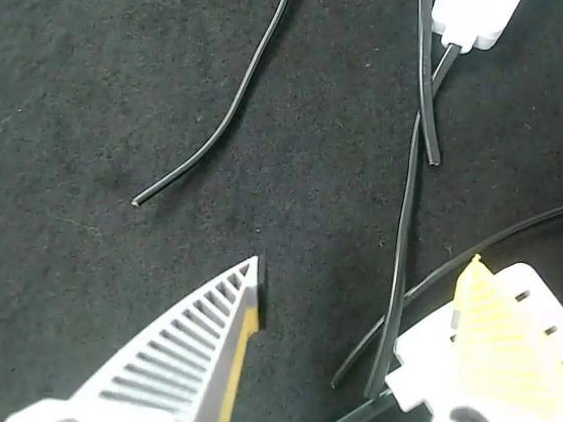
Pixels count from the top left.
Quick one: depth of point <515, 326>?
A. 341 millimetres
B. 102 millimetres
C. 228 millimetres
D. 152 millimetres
B. 102 millimetres
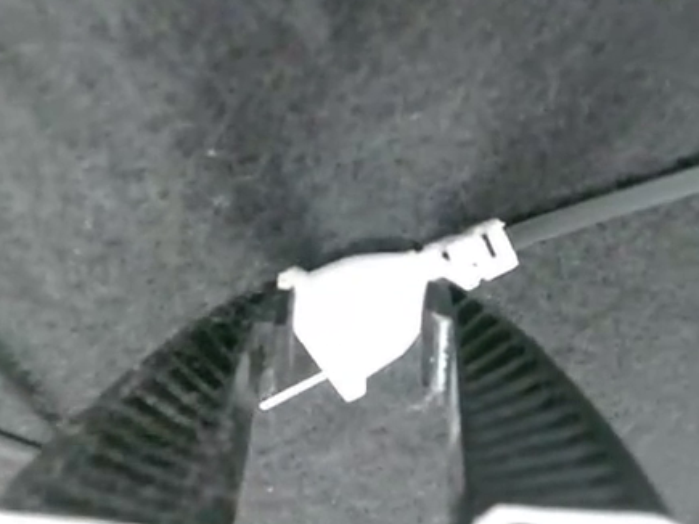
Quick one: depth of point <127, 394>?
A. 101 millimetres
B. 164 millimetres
A. 101 millimetres
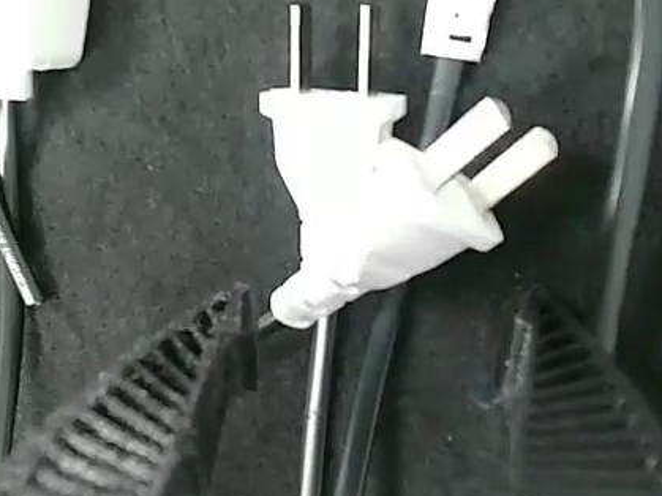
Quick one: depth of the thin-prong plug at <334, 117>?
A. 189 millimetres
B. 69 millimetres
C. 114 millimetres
C. 114 millimetres
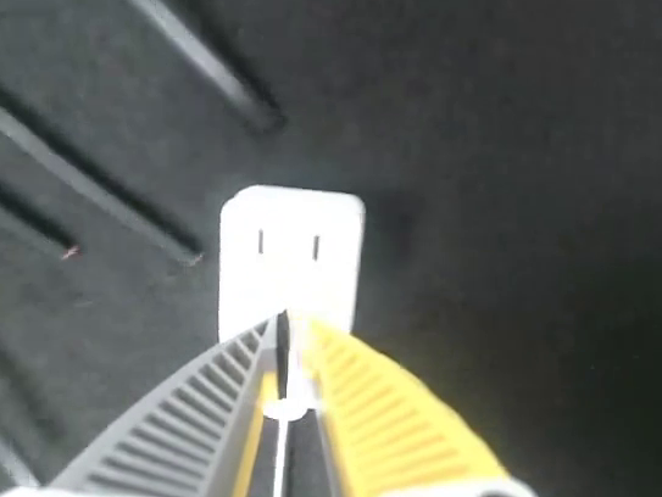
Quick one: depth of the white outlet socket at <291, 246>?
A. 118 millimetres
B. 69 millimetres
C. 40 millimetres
A. 118 millimetres
